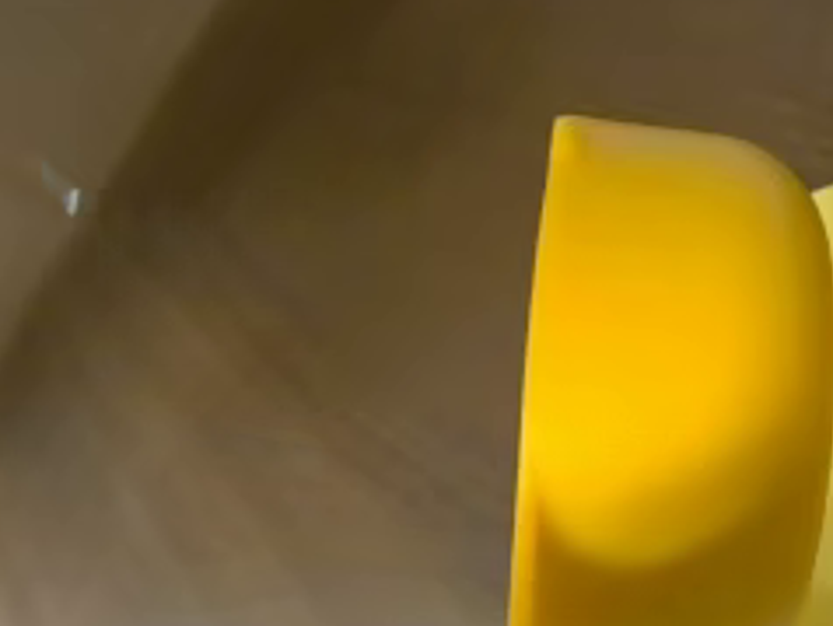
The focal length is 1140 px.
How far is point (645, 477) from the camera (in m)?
0.097
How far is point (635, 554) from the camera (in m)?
0.097
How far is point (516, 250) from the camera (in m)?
0.451
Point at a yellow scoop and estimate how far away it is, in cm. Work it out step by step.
Location: (680, 285)
Endpoints: (521, 431), (828, 452)
Size in pixels = sqrt((828 - 521)**2 + (452 - 431)**2) = 308 px
Physical size ~ 2.8 cm
Distance = focal length * physical size / size in pixels = 1140 * 2.8 / 308 = 10.4 cm
